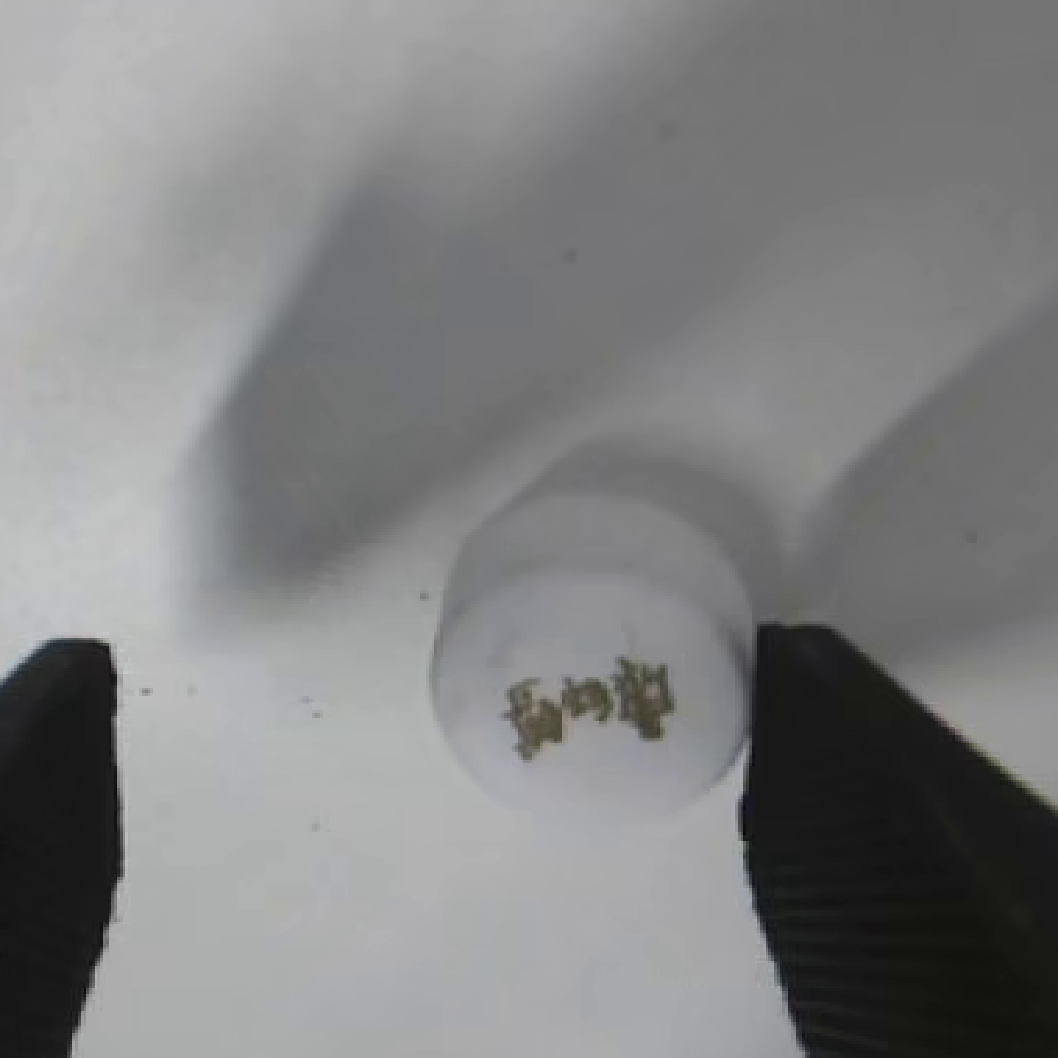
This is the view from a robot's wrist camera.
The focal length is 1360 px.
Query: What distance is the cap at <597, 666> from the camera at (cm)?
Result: 10 centimeters, roughly.
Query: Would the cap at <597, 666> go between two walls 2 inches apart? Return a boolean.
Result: true
